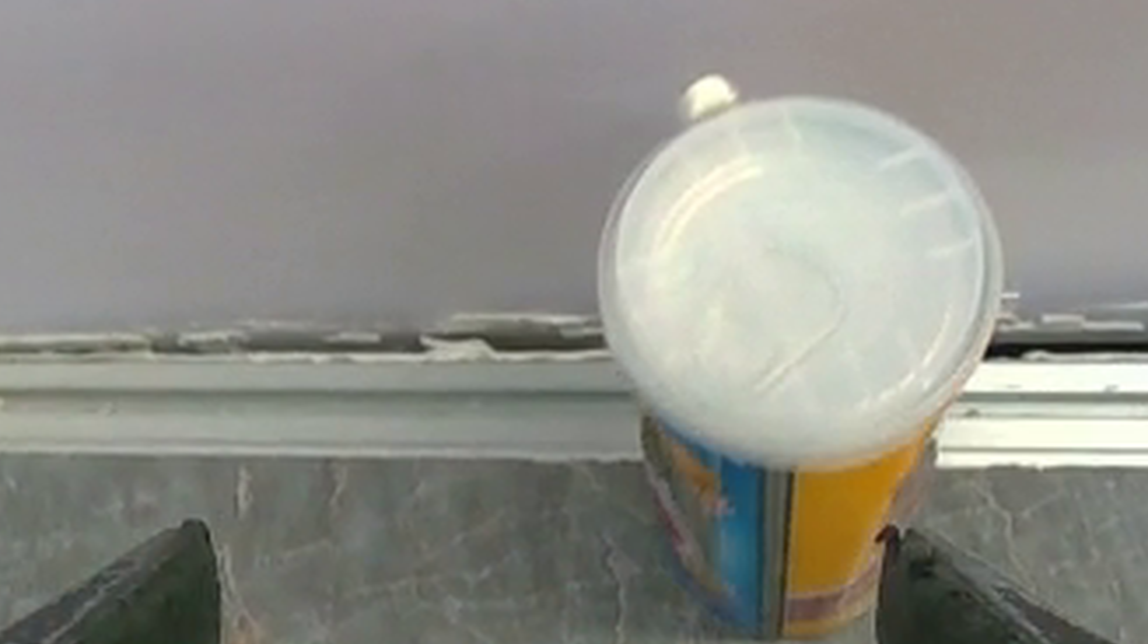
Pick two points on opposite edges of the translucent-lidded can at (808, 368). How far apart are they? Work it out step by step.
True size ≈ 6.0 cm
Endpoints: (599, 275), (934, 425)
Size in pixels = √((934 - 599)² + (425 - 275)²) = 367 px
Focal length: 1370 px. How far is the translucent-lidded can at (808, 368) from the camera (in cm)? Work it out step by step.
Distance from the camera = focal length · true size / size in pixels = 1370 · 6.0 / 367 = 22.4 cm
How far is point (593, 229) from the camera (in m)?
0.386
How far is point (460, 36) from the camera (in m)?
0.300
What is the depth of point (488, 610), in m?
0.358
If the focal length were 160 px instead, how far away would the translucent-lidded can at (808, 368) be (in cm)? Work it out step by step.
Distance from the camera = focal length · true size / size in pixels = 160 · 6.0 / 367 = 2.6 cm
